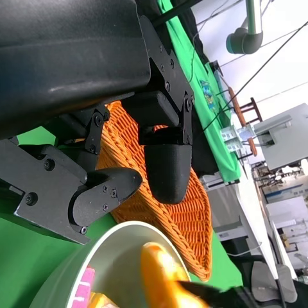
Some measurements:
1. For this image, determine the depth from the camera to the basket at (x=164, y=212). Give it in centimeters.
30.9cm
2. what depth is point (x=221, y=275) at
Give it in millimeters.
648mm
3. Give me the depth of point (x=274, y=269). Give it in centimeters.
135.8cm
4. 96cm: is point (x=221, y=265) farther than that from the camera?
no
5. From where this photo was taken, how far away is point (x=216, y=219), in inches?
51.8in
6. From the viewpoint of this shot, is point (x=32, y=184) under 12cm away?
yes
